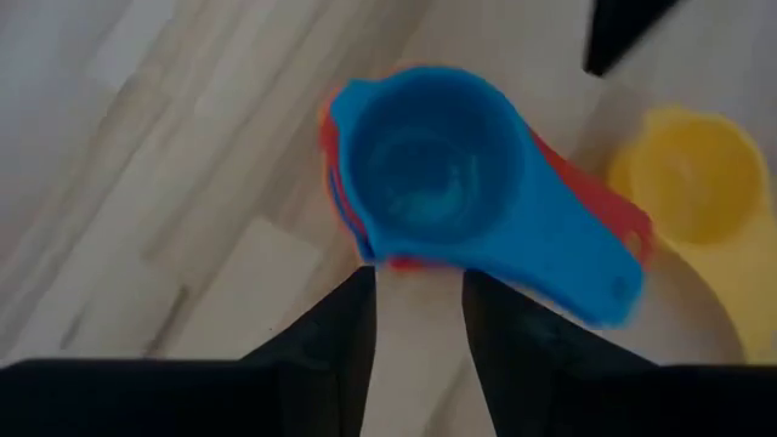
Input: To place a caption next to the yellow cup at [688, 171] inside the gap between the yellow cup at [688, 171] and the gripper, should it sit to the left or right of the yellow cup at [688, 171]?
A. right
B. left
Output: B
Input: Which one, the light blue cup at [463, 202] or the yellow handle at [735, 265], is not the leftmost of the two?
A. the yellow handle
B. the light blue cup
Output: A
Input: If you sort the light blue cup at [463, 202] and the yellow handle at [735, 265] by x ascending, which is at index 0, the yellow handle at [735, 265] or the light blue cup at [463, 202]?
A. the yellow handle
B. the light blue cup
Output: B
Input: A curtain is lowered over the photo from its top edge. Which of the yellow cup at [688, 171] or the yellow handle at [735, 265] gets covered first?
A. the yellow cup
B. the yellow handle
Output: A
